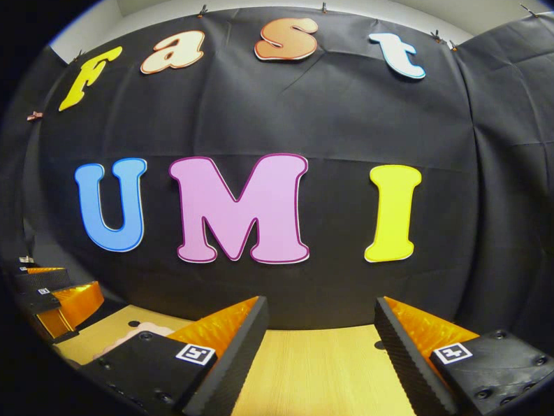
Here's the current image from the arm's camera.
Along the viewing direction, how far away is the surface at (x=392, y=192)?
Answer:
From the viewpoint of this photo, the surface at (x=392, y=192) is 54.8 cm away.
What distance separates the surface at (x=348, y=38) from the surface at (x=233, y=235)?
Answer:
From the surface at (x=348, y=38) to the surface at (x=233, y=235) it is 81.2 cm.
Looking at this photo, what's the depth of the surface at (x=233, y=235)?
Answer:
The distance between the camera and the surface at (x=233, y=235) comes out to 56.5 cm.
What depth would a depth sensor at the camera report for the surface at (x=430, y=290)?
Answer:
The distance between the lens and the surface at (x=430, y=290) is 58.0 cm.
Quick sanity check: the surface at (x=198, y=89) more than 100 cm out from the camera?
Answer:
no
At what distance from the camera does the surface at (x=135, y=224) appear?
Answer:
Along the camera's viewing axis, the surface at (x=135, y=224) is 57.2 cm out.
What's the camera depth reading for the surface at (x=348, y=38)?
Answer:
In camera coordinates, the surface at (x=348, y=38) has a depth of 52.0 cm.
